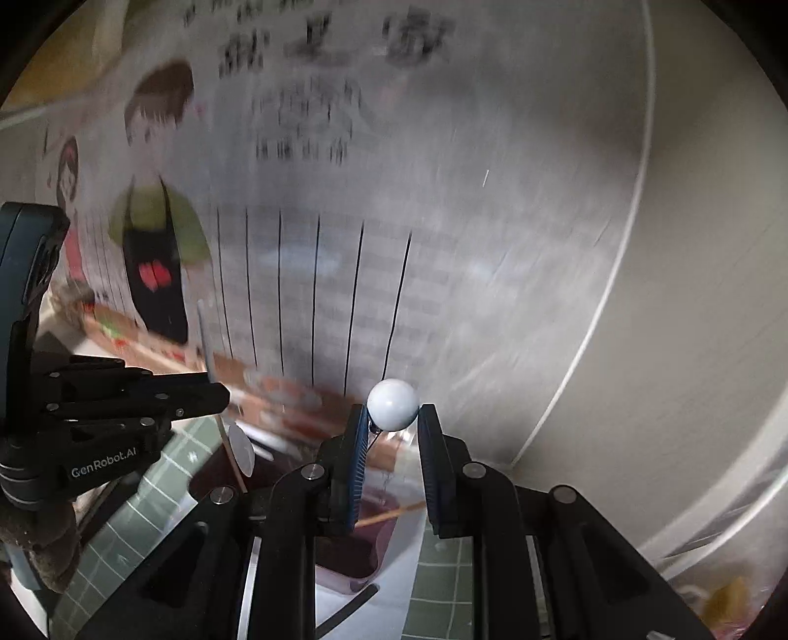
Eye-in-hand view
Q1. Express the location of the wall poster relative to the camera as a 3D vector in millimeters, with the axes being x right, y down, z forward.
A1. (-87, -122, 242)

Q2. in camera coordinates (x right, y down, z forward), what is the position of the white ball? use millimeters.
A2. (0, 27, 116)

